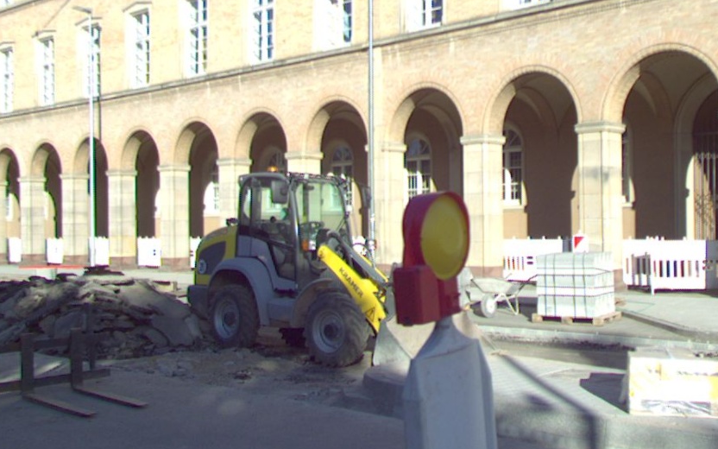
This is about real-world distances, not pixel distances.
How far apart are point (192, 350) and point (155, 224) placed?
2307cm

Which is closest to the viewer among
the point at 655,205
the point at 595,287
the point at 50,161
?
the point at 595,287

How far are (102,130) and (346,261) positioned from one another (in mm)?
21499

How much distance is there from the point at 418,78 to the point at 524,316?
7.82 metres

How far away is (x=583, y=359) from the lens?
11.0 meters

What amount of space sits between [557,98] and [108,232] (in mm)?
16624

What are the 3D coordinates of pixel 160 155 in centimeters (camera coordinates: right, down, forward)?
(-633, -215, 2811)

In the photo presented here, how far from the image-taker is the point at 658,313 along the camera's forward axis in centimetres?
1380

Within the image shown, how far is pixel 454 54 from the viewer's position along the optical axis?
19907 millimetres

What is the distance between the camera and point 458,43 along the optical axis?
19.8 metres

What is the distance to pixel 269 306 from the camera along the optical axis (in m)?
11.1

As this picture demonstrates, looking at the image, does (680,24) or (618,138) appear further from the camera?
(618,138)

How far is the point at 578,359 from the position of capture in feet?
36.1

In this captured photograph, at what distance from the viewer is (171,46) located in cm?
2784

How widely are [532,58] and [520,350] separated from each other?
27.5 feet

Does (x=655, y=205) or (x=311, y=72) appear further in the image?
(x=311, y=72)

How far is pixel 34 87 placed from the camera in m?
33.7

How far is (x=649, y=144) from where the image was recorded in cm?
1971

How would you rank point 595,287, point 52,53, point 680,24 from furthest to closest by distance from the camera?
point 52,53 → point 680,24 → point 595,287

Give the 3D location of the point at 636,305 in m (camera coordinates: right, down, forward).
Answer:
(4.94, 1.39, 15.05)

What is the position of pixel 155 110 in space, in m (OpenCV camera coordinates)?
(-6.57, -3.62, 28.30)

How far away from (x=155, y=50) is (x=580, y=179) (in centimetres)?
1477

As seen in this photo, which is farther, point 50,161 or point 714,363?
point 50,161
